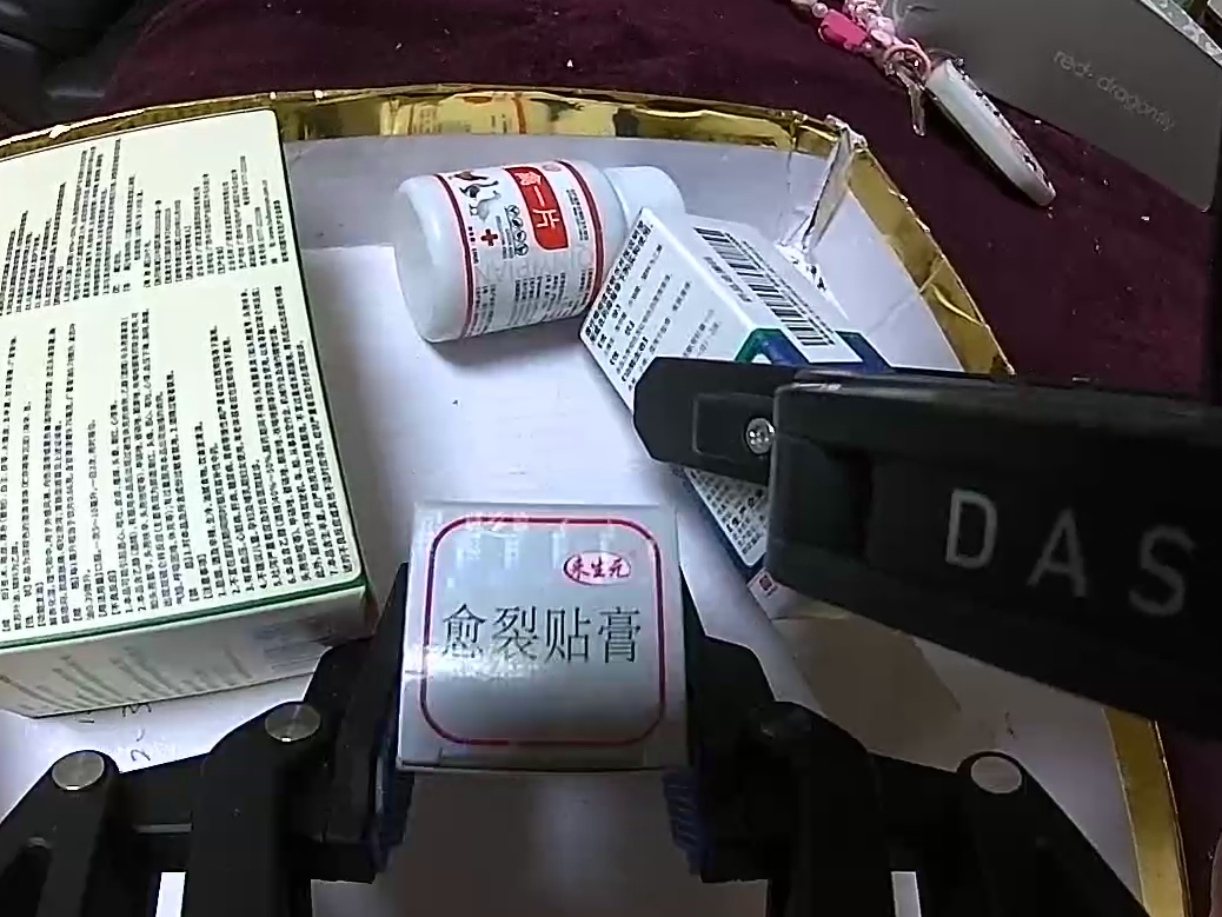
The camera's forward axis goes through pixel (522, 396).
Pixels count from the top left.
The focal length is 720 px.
What is the position of the white pill bottle expressed in the camera frame? Axes: x forward, y right, z down. Answer in m.
(0.136, -0.003, -0.030)
